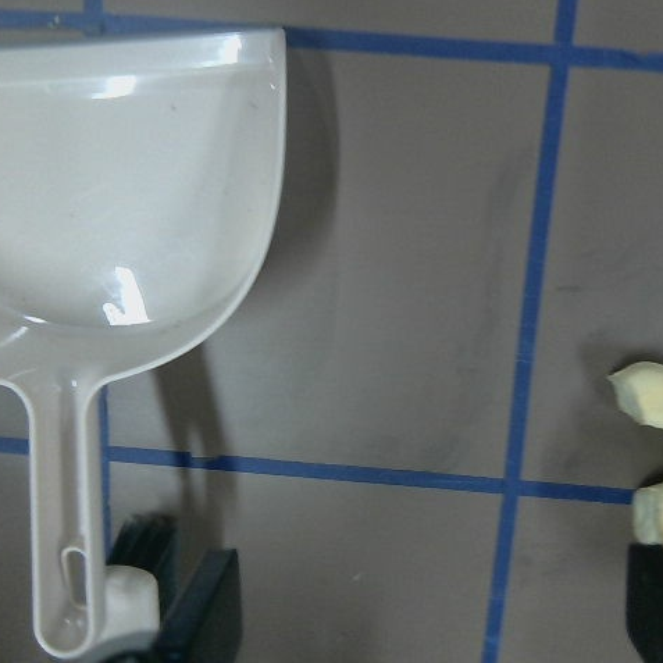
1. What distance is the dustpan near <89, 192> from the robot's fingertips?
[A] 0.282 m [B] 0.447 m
A
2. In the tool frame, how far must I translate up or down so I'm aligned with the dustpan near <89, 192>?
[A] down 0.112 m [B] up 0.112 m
B
